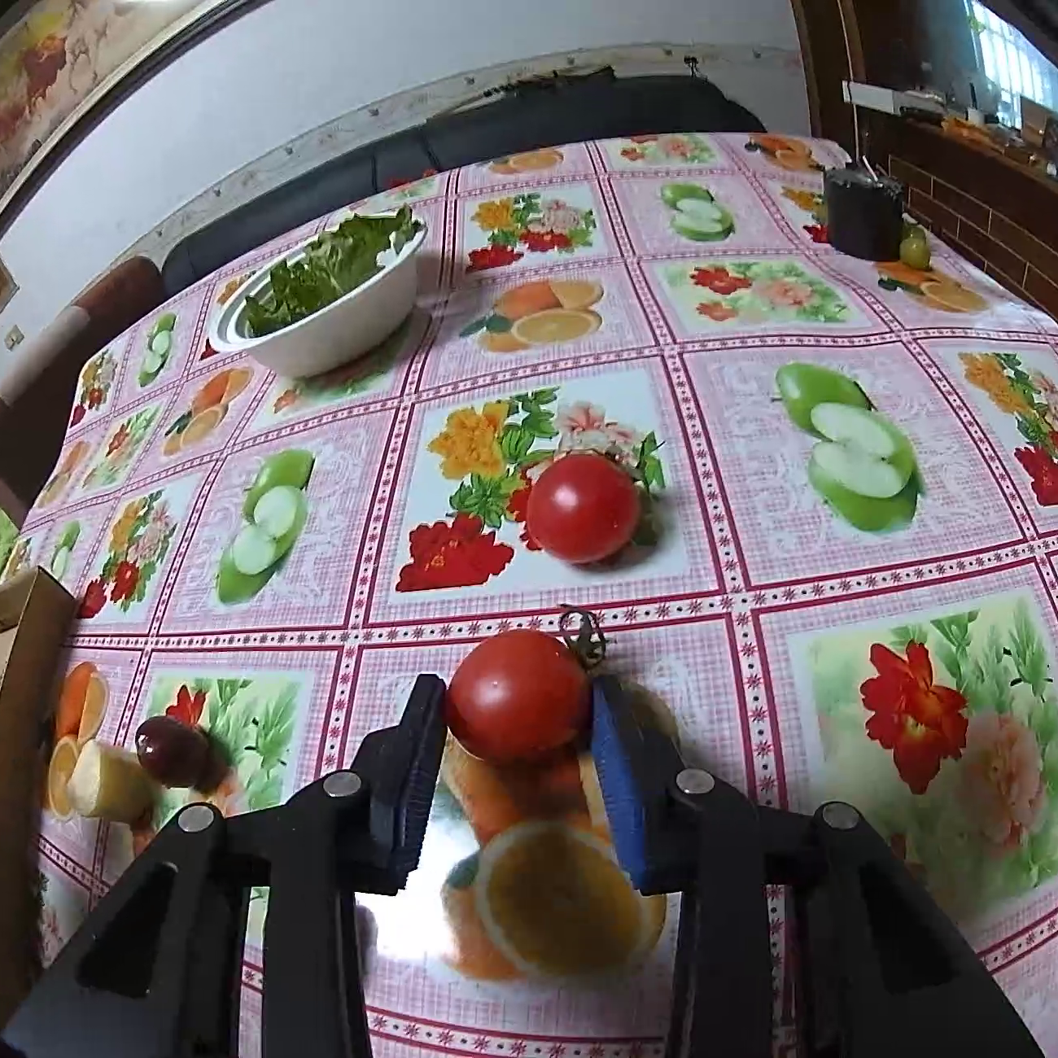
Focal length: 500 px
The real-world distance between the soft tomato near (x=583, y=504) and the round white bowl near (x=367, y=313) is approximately 0.181 meters.
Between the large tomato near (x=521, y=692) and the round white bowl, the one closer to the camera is the large tomato.
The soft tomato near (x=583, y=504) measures 0.032 meters across.
